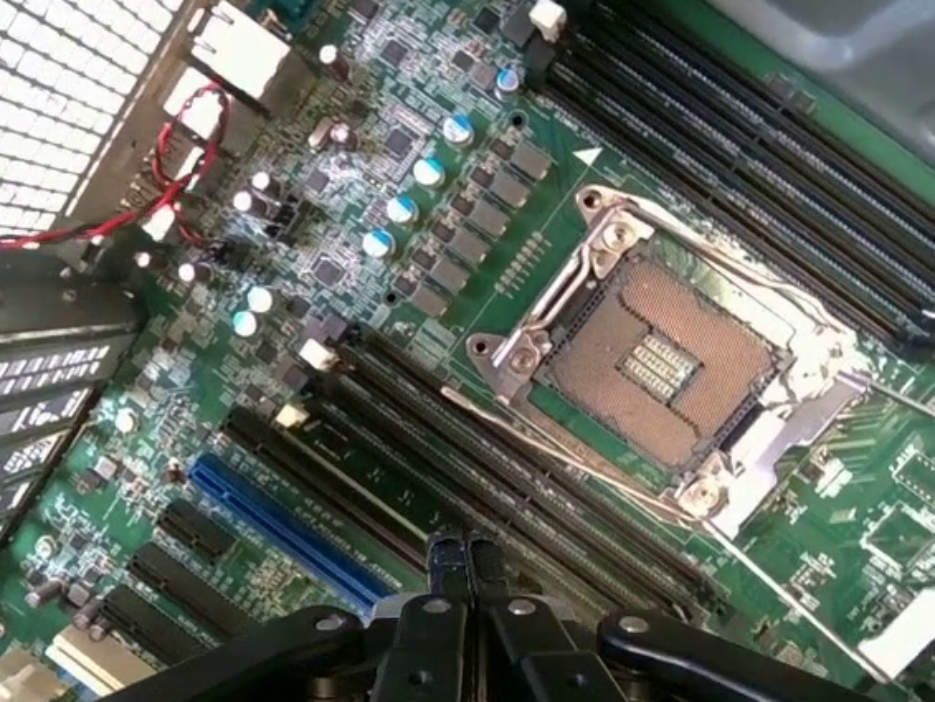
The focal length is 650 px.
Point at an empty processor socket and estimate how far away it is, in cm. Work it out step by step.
Position in the image: (666, 357)
Edges: (576, 307), (739, 419)
Span in the image = √((739 − 576)² + (419 − 307)²) = 198 px
True span ≈ 6.0 cm
Distance = focal length × true span / span in the image = 650 × 6.0 / 198 = 19.7 cm
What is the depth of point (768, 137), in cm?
18.4
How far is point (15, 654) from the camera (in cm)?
23.7
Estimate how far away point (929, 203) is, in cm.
18.2
